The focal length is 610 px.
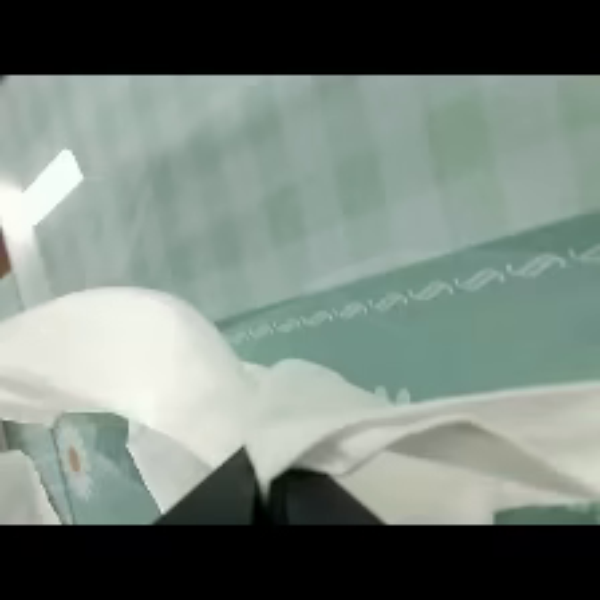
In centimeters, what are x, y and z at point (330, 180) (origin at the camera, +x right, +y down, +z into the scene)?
(5.0, -10.9, 43.8)

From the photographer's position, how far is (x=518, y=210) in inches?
13.39

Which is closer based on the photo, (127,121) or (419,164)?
(419,164)

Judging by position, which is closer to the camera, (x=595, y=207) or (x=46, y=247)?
(x=595, y=207)

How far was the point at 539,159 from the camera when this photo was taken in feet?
1.075

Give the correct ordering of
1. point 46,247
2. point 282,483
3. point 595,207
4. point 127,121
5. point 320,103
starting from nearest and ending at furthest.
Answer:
1. point 282,483
2. point 595,207
3. point 320,103
4. point 127,121
5. point 46,247

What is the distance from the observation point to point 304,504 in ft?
0.470

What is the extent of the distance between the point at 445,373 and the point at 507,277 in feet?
0.240

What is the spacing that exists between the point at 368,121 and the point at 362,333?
5.64 inches

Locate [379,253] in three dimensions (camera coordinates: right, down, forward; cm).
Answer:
(8.0, -5.4, 41.5)

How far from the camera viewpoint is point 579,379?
32.7 cm

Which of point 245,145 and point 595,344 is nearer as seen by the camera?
point 595,344

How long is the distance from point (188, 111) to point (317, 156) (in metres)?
0.163

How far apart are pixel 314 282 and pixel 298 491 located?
32.4 cm

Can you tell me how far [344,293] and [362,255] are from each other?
33 millimetres

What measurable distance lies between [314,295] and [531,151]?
0.608 feet

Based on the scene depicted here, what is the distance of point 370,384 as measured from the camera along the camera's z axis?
0.438 m

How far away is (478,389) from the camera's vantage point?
374mm

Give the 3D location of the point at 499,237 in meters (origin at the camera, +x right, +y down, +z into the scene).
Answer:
(0.136, -0.055, 0.350)

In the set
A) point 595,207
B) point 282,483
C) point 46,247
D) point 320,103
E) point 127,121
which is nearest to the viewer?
point 282,483

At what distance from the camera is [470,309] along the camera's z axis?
0.369 meters

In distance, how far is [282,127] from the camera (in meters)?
0.465

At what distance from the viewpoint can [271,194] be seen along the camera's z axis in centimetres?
48.7
